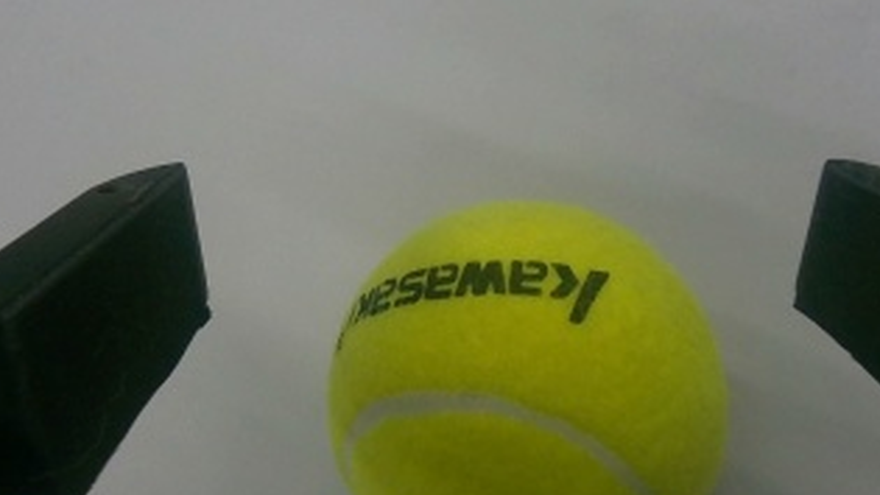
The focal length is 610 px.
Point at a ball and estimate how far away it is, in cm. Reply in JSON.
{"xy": [529, 370], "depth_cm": 8.2}
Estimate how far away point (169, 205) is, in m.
0.078
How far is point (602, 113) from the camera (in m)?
0.165
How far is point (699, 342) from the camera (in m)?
0.093
